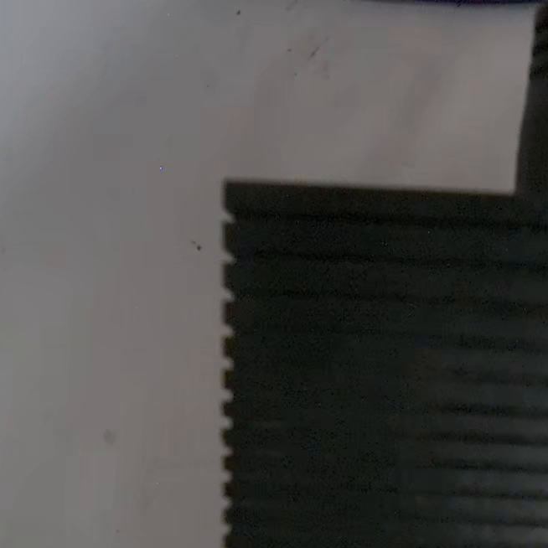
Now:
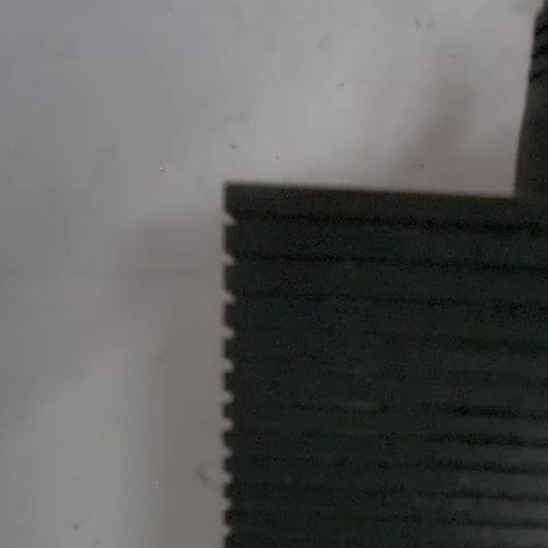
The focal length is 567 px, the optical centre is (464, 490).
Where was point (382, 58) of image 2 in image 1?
hidden
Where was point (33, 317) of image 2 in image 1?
[173, 492]
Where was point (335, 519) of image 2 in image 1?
moved
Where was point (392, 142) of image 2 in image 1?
hidden
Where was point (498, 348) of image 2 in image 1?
moved
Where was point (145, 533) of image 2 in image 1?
out of view
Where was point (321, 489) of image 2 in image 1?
moved
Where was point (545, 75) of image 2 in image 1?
on the gripper
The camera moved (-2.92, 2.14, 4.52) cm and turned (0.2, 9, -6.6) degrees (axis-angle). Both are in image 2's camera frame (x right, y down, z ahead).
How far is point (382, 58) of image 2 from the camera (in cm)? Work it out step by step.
Same point in image 1: hidden, so can't triangulate
Depth by eye: about 11.6 cm
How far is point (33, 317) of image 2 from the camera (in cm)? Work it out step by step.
Same point in image 1: (173, 492)
Lens distortion: small, but non-square pixels can throw off triangulation
Depth by eye: about 11.1 cm
